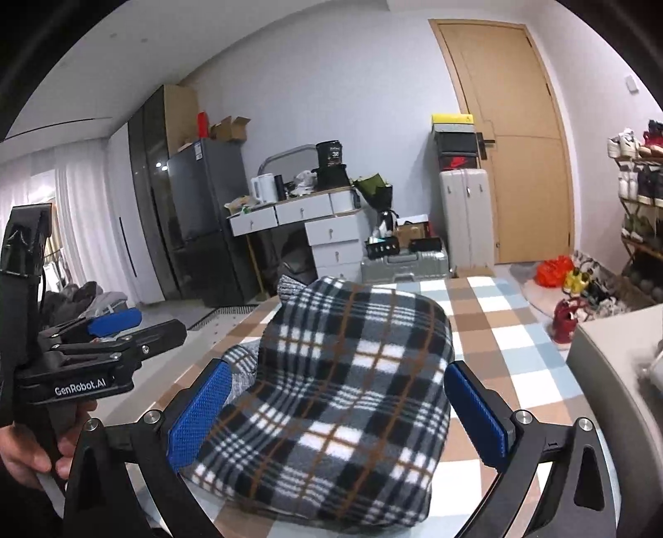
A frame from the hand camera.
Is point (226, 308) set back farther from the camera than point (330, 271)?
Yes.
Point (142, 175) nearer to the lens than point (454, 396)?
No.
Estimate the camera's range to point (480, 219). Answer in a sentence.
The depth of point (480, 219) is 1.28m.
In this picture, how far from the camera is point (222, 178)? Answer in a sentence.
The depth of point (222, 178) is 1.72m.
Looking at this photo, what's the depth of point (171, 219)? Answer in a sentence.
Measured from the camera, point (171, 219) is 1.89m away.
